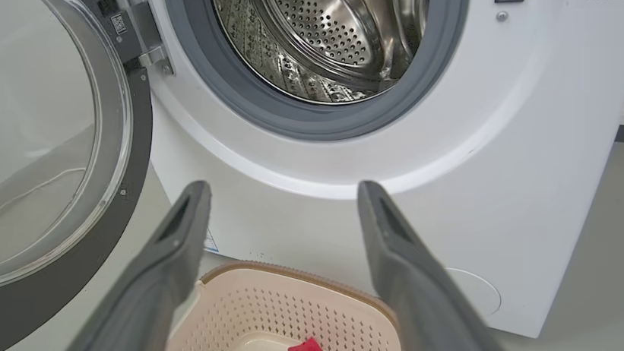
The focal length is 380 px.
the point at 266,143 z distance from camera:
52.9 cm
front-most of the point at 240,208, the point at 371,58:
The point at 240,208
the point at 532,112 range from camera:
36.0 cm
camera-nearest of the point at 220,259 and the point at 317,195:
The point at 317,195
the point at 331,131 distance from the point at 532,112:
21.2 cm
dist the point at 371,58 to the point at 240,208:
42.3 cm
